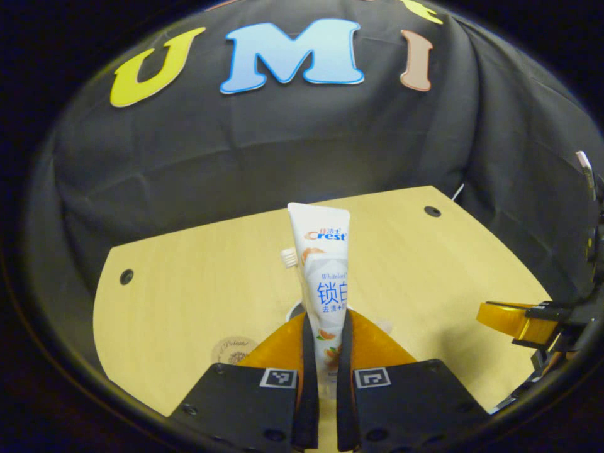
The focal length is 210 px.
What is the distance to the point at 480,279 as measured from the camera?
0.359 m

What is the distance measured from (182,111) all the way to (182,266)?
1.535 ft

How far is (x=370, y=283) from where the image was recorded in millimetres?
405

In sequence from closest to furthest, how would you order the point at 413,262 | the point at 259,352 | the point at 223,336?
the point at 259,352
the point at 223,336
the point at 413,262

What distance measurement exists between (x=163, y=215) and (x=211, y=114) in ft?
1.259

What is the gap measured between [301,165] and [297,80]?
0.988 feet

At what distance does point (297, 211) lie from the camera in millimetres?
111

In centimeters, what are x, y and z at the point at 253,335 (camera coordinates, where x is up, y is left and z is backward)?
(-22.6, 9.7, -31.7)

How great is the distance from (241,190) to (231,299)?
0.358 meters

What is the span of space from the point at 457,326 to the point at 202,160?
0.787 meters

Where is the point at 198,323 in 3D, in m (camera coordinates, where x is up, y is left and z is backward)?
(-0.215, 0.214, -0.322)

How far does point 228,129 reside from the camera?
46.8 centimetres

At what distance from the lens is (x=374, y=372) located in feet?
0.189

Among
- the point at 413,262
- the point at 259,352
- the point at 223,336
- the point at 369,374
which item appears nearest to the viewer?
the point at 369,374

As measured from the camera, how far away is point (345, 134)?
1.832ft

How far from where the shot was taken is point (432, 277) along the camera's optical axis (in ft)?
1.305

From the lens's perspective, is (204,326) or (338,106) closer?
(204,326)

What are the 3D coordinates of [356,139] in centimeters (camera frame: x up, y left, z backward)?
(31.9, -16.7, -57.3)

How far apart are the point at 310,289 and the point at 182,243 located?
1.748ft

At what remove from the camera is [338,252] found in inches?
4.24

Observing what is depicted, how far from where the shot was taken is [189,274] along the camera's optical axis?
1.381 ft

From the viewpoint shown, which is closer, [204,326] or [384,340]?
[384,340]

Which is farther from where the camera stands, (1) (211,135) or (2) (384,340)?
(1) (211,135)
